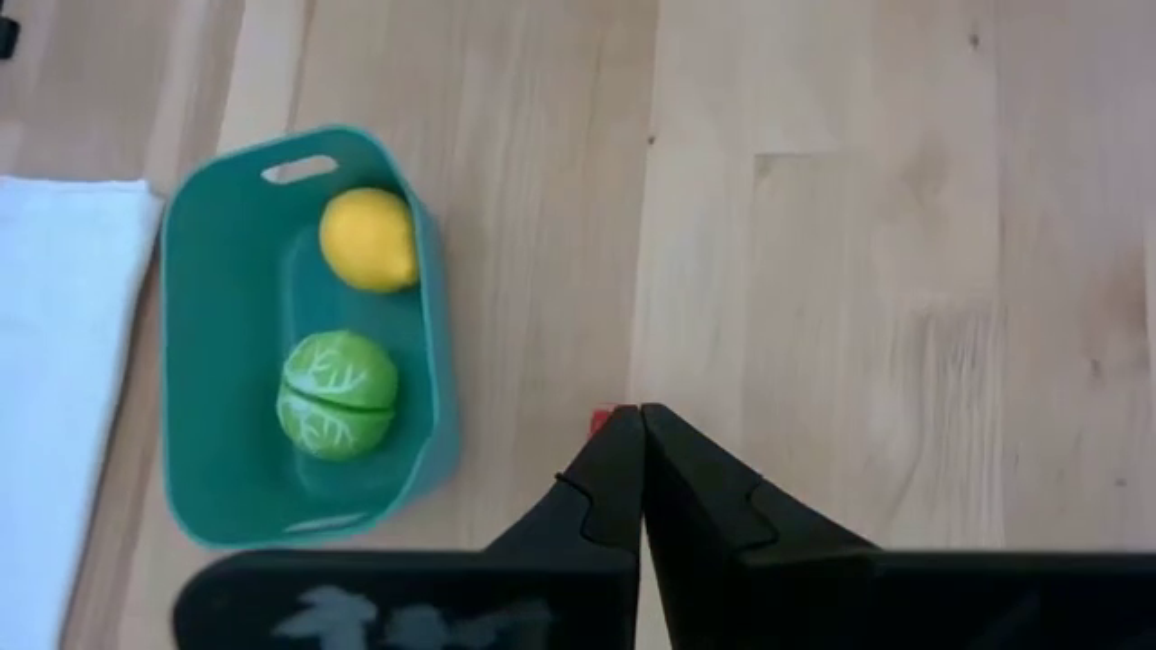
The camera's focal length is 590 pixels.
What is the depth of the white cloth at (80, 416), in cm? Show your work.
Physical size ≈ 19.5 cm
Edges: (80, 183), (80, 558)
Size in the image = 558 - 183 = 375 px
Depth = focal length * physical size / size in the image = 590 * 19.5 / 375 = 30.7 cm
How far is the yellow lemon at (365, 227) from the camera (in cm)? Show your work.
Physical size ≈ 4.2 cm
Edges: (361, 188), (373, 288)
Size in the image = sqrt((373 - 361)^2 + (288 - 188)^2) = 101 px
Depth = focal length * physical size / size in the image = 590 * 4.2 / 101 = 24.5 cm
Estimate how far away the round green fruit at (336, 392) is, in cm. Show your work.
Physical size ≈ 5.2 cm
Edges: (327, 460), (346, 331)
Size in the image = sqrt((346 - 327)^2 + (460 - 331)^2) = 130 px
Depth = focal length * physical size / size in the image = 590 * 5.2 / 130 = 23.6 cm
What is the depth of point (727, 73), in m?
0.26
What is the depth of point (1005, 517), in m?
0.21
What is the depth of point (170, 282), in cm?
23.4
